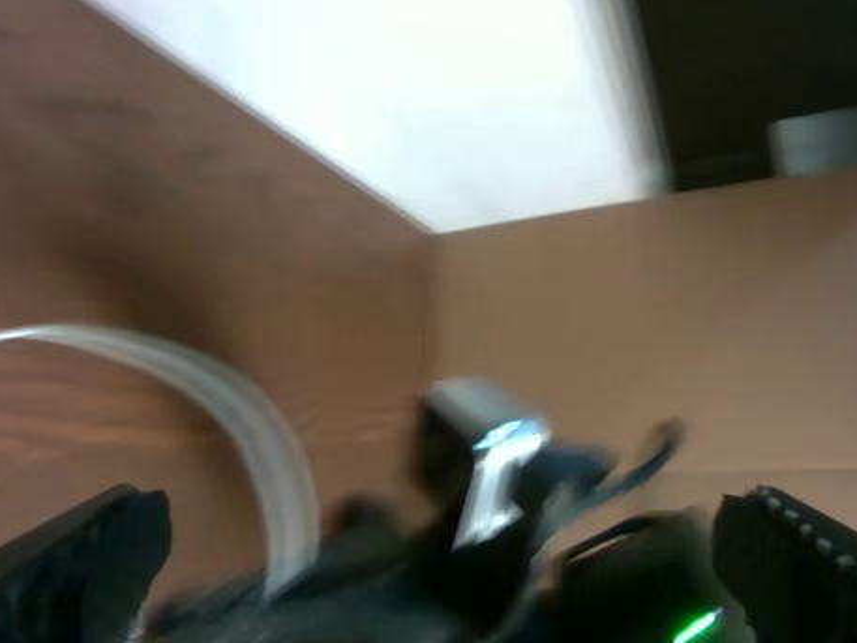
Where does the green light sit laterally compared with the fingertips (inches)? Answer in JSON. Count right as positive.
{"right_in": 3.7}

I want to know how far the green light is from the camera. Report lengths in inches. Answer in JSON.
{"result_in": 8.5}

